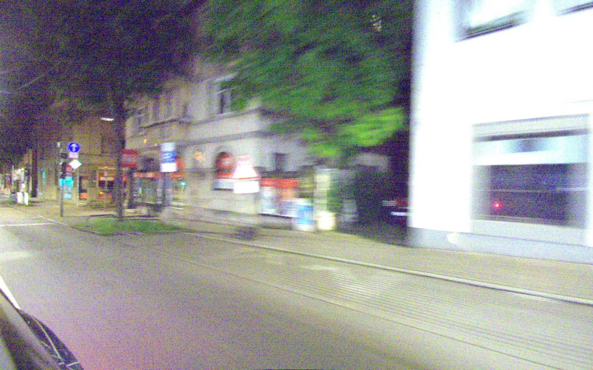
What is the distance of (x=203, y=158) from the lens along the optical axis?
13919 millimetres

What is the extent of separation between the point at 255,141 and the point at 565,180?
8.86 m

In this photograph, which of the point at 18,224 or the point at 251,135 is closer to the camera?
the point at 251,135

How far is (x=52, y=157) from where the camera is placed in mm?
34870

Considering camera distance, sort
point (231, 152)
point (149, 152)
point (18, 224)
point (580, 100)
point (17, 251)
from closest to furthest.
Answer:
1. point (580, 100)
2. point (17, 251)
3. point (231, 152)
4. point (18, 224)
5. point (149, 152)

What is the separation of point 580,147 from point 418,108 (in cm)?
316

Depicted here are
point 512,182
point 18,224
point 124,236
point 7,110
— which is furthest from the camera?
point 7,110

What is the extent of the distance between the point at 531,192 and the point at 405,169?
11.3 metres

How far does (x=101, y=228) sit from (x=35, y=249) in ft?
11.7

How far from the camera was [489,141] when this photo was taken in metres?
6.76

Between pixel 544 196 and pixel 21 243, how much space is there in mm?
13203

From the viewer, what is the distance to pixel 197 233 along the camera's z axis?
35.0 ft

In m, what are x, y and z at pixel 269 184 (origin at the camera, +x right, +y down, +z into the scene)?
(-0.81, 0.02, 11.28)

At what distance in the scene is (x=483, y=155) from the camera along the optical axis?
6755 mm

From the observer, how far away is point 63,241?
31.2 ft

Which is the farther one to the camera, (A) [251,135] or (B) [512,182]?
(A) [251,135]

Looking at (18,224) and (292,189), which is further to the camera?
(18,224)

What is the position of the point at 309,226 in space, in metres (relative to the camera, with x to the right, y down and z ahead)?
(0.55, 1.32, 9.93)

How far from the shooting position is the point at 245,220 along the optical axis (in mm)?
11767

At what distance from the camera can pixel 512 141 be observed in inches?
255

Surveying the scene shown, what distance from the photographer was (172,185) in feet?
55.4

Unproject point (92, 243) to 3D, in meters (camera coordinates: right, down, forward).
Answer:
(-5.87, 1.71, 9.08)

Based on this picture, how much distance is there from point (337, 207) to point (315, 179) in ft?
3.77
